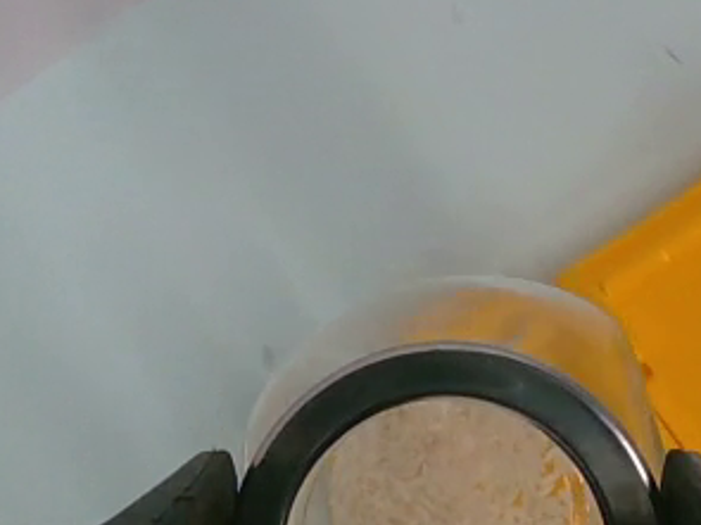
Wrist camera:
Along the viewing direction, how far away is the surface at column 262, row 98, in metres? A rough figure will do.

0.47 metres.

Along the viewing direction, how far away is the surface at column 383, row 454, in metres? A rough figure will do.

0.13 metres.

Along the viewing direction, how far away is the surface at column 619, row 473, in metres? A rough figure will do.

0.12 metres.

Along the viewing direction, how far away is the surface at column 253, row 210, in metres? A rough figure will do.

0.46 metres.

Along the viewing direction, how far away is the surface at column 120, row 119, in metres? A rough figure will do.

0.49 metres.

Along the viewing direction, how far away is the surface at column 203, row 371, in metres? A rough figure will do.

0.45 metres.

